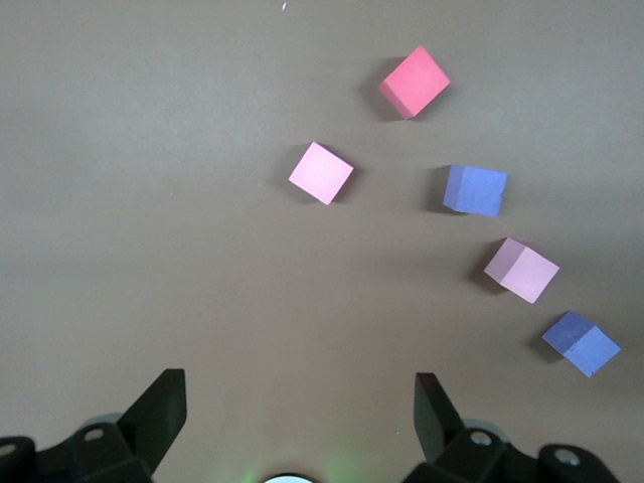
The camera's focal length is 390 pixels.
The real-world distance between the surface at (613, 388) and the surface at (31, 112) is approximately 1.01 meters.
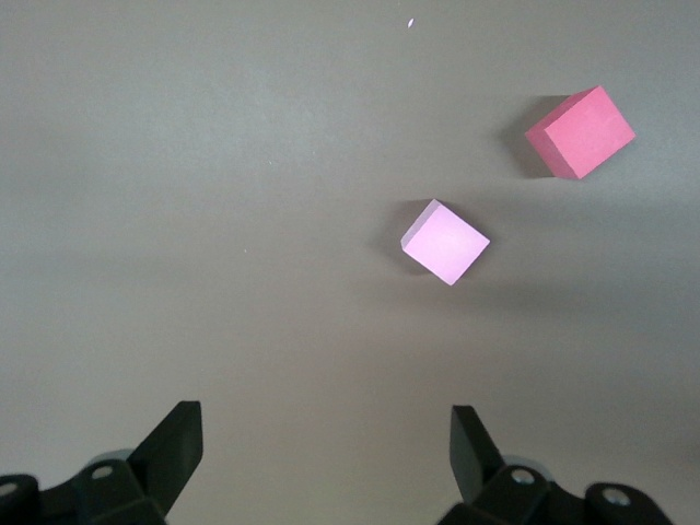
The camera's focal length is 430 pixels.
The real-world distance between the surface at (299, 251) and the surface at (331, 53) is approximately 0.22 meters.
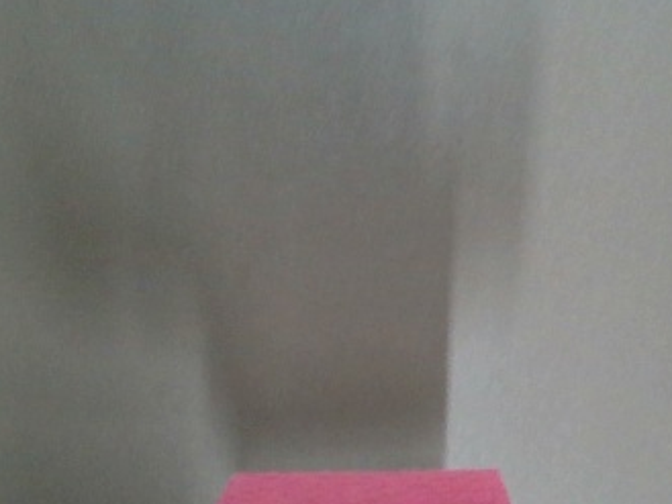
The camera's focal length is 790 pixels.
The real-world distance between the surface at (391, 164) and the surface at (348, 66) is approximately 0.03 meters.
